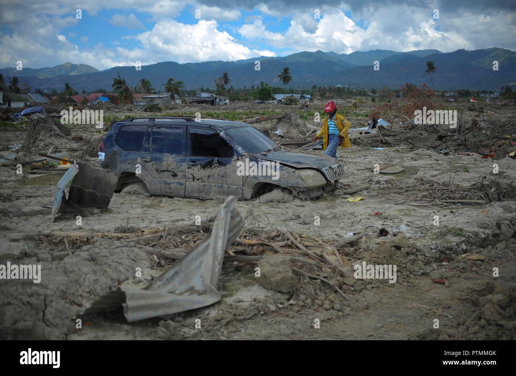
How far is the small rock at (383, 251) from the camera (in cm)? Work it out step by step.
Edges: (373, 251), (391, 251)
Actual size ≈ 24.1 cm
Apparent size = 391 - 373 = 18 px
Focal length ≈ 400 px
Depth = focal length · actual size / apparent size = 400 · 24.1 / 18 = 535.6 cm
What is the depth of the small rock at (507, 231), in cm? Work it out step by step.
Edges: (506, 224), (506, 238)
Actual size ≈ 23.2 cm
Apparent size = 238 - 224 = 14 px
Depth = focal length · actual size / apparent size = 400 · 23.2 / 14 = 662.9 cm
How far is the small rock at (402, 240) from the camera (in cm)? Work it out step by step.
Edges: (392, 241), (410, 241)
Actual size ≈ 24.9 cm
Apparent size = 410 - 392 = 18 px
Depth = focal length · actual size / apparent size = 400 · 24.9 / 18 = 553.3 cm
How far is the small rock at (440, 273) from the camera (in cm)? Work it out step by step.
Edges: (429, 274), (448, 273)
Actual size ≈ 23.3 cm
Apparent size = √((448 - 429)² + (274 - 273)²) = 19 px
Depth = focal length · actual size / apparent size = 400 · 23.3 / 19 = 490.5 cm
